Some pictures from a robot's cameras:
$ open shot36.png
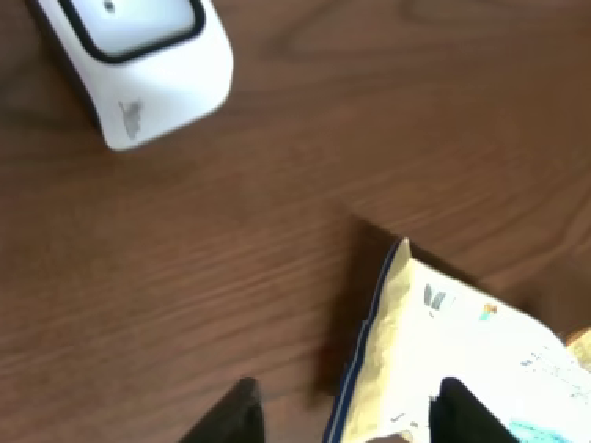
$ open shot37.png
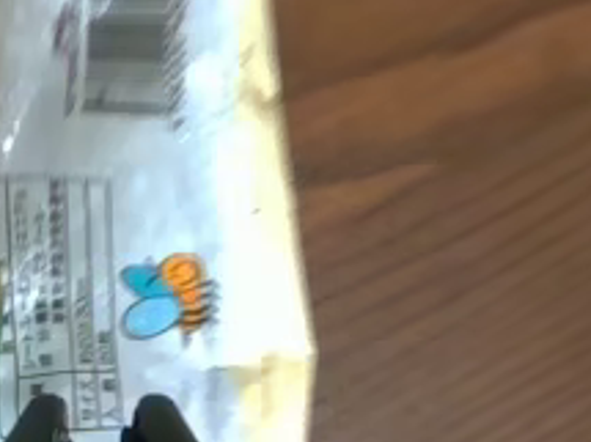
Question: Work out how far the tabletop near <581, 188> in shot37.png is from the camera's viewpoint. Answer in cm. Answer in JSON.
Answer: {"answer_cm": 21.1}

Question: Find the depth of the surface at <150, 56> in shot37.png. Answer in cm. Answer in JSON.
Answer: {"answer_cm": 12.6}

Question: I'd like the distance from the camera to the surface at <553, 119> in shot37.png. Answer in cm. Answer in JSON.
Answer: {"answer_cm": 20.9}

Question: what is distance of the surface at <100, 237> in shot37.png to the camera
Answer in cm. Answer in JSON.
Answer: {"answer_cm": 13.1}

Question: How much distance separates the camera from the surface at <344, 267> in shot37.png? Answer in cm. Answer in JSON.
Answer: {"answer_cm": 19.1}

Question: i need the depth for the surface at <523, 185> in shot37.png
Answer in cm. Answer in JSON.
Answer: {"answer_cm": 20.6}

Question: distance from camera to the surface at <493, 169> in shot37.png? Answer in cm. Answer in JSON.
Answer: {"answer_cm": 20.3}

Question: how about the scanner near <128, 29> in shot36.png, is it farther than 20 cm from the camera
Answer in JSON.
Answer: {"answer": true}

